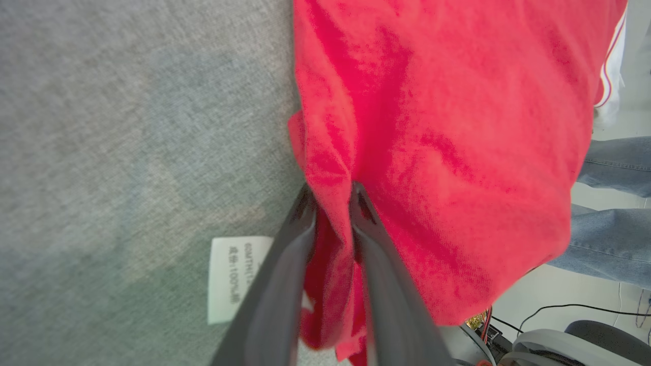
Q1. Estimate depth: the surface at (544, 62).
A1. 16.0 centimetres.

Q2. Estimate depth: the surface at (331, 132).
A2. 9.4 centimetres.

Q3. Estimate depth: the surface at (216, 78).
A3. 8.4 centimetres.

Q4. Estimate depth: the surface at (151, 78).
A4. 7.6 centimetres.

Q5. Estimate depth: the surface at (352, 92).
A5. 10.4 centimetres.

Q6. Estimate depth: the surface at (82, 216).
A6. 7.3 centimetres.

